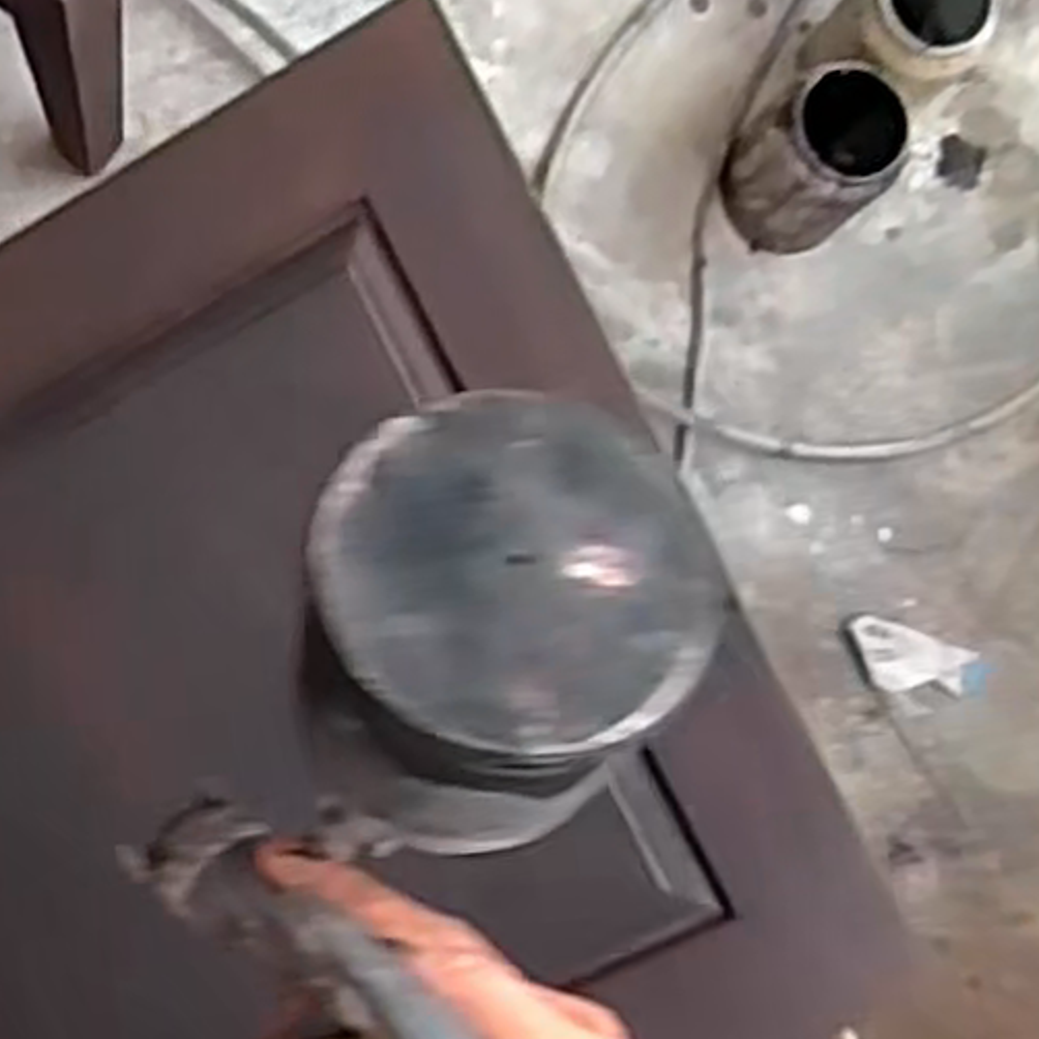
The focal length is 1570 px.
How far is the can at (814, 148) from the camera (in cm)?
123.0
